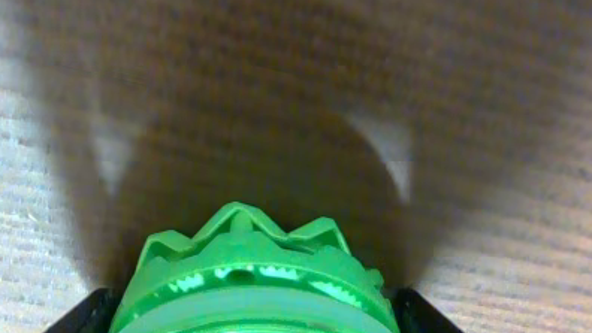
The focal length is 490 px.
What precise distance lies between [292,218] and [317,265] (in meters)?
0.01

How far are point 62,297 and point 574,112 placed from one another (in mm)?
97

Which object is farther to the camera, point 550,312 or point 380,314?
point 550,312

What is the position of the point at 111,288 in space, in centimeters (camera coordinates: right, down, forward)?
(-3.6, 2.4, 9.2)

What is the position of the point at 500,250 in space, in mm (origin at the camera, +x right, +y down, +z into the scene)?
(37, 15, 95)

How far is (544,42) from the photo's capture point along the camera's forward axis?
2.83 inches

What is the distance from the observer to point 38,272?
0.09m

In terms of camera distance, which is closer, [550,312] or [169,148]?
[169,148]

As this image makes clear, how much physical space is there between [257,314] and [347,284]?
0.01 meters

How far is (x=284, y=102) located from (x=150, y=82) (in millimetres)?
20

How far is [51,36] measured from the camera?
6.4cm

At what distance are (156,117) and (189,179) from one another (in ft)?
0.04

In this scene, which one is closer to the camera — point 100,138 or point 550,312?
point 100,138

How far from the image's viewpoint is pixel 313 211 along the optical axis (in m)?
0.09

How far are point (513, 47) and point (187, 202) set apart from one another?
5.6 cm

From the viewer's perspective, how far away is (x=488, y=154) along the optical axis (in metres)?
0.08

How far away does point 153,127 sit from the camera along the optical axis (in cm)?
7.4

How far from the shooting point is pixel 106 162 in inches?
3.01

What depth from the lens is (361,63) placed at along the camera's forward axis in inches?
2.80

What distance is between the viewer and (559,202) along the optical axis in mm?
89

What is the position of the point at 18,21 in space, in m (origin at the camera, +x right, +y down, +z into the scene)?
(-0.038, -0.020, 0.063)
